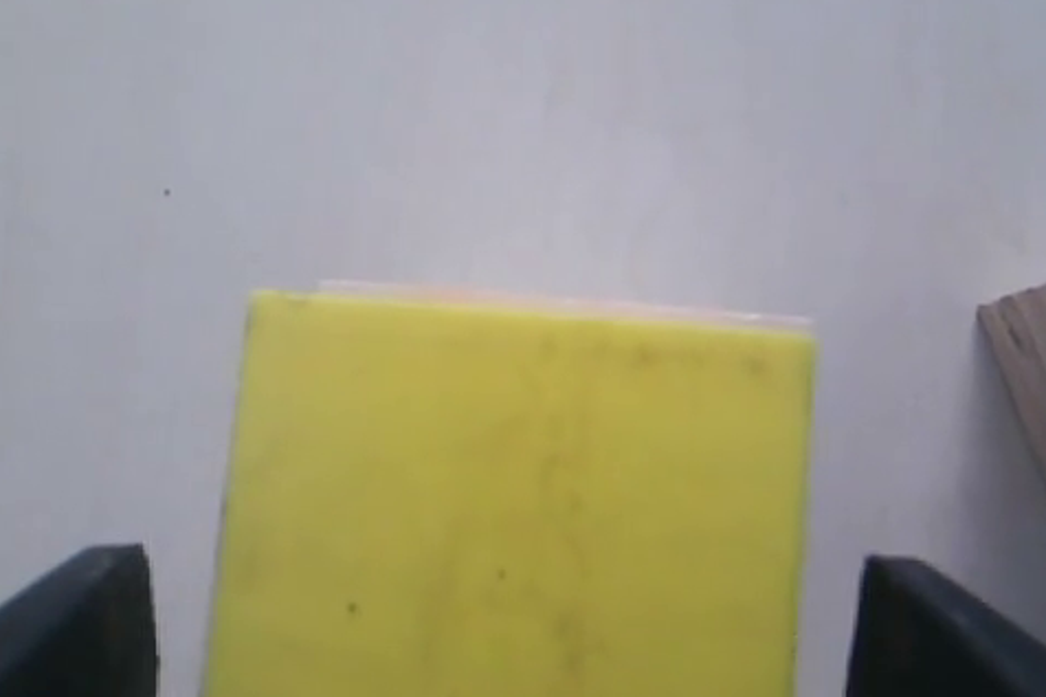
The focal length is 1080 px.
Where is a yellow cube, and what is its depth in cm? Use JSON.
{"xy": [504, 627], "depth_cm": 10.9}
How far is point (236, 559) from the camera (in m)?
0.112
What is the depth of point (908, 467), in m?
0.242
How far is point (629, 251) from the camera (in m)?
0.252
